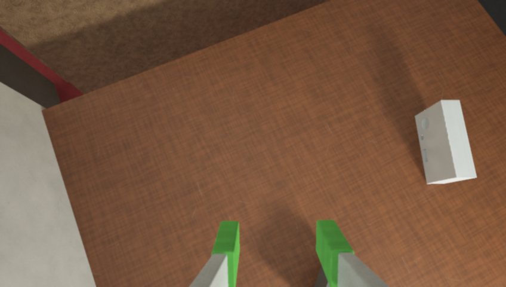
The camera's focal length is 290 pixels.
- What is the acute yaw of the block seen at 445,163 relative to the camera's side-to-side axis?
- 89°
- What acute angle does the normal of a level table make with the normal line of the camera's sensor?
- 15°
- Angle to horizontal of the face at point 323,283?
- 90°
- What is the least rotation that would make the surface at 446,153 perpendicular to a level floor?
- 0°
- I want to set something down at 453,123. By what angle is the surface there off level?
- 0°
